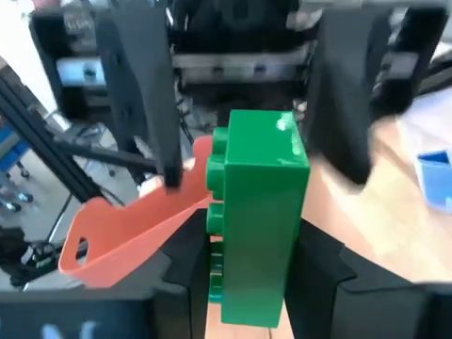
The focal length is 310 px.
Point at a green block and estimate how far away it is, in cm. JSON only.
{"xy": [259, 169], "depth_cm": 7.1}
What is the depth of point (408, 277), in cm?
30.5
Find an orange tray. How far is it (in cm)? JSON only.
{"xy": [127, 231], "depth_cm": 54.2}
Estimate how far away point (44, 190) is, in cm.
375.4
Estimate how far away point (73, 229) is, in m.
0.48
